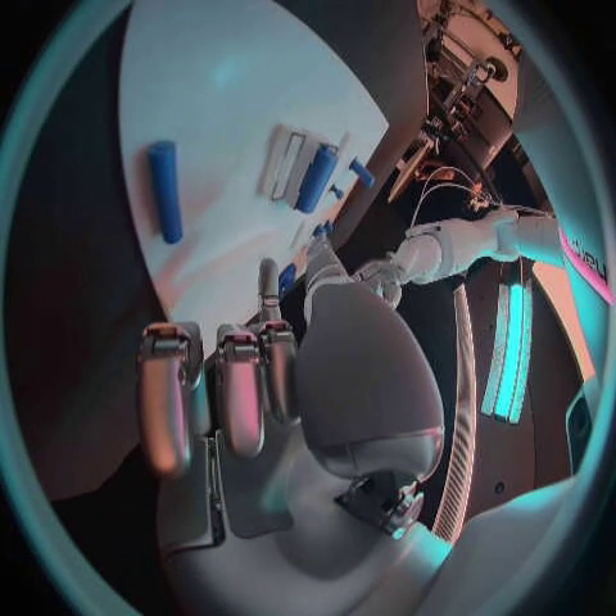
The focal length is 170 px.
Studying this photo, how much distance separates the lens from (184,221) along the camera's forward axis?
104 mm

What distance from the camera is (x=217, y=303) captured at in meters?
0.221

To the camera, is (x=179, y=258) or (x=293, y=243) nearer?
(x=179, y=258)

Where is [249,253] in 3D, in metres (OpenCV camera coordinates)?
(-0.068, -0.055, 0.210)

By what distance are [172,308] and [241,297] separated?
13.2 cm

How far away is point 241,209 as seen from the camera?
148mm

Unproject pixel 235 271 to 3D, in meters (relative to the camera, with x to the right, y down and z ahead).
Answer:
(-0.087, -0.037, 0.210)

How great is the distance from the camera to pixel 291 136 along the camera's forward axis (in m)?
0.113

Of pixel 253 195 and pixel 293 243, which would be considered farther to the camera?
pixel 293 243

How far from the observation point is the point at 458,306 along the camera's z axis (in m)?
1.706

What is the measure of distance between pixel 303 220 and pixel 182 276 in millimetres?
195

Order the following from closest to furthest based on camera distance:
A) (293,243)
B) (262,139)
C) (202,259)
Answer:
(262,139), (202,259), (293,243)

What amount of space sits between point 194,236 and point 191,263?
25mm

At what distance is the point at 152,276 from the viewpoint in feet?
0.344

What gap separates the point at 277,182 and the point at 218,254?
82 millimetres

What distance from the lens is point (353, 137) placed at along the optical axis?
0.647 feet

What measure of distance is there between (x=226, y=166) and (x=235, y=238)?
71 millimetres

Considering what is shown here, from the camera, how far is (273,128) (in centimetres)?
10.9

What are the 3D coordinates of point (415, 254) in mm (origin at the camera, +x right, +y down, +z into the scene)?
(243, -91, 324)

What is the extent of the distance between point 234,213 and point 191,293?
8.1cm

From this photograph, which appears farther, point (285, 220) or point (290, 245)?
point (290, 245)

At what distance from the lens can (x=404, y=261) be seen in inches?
13.27

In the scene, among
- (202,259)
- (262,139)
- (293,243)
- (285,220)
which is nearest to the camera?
(262,139)
